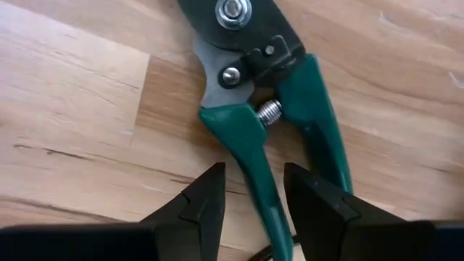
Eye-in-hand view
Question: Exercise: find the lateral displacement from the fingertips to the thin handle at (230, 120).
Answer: left: 13mm

